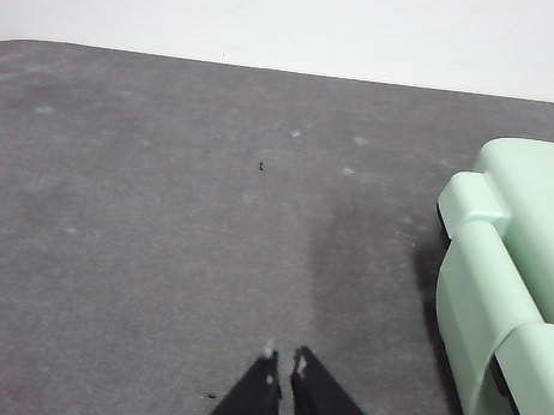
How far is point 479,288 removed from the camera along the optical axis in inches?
9.30

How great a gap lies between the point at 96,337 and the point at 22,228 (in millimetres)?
116

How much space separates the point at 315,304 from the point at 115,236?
0.453 feet

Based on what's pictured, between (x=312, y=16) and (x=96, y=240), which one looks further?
(x=312, y=16)

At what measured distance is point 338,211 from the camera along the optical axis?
412 millimetres

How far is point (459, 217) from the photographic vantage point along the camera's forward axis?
278 mm

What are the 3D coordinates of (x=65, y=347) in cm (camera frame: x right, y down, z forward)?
(-10.5, 6.9, 26.9)

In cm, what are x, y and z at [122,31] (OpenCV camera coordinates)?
(-19.0, -21.6, 69.1)

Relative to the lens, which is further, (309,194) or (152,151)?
(152,151)

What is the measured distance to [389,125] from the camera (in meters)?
0.579

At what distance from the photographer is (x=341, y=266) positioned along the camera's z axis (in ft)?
1.152

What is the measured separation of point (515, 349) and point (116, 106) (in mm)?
449

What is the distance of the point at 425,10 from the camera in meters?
0.667

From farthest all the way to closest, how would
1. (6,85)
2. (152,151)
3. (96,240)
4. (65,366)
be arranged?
(6,85) → (152,151) → (96,240) → (65,366)

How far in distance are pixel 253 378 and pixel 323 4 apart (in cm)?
63.1

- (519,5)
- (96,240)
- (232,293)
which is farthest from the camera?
(519,5)

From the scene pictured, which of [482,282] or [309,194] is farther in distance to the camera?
[309,194]

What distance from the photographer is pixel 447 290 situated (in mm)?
285

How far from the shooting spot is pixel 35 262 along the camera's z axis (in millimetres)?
324

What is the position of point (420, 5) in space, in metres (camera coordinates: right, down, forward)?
(0.171, -0.241, 0.664)

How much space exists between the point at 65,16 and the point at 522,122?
55.7 centimetres

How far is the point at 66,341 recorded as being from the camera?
0.273m

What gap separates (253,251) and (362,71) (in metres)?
0.423
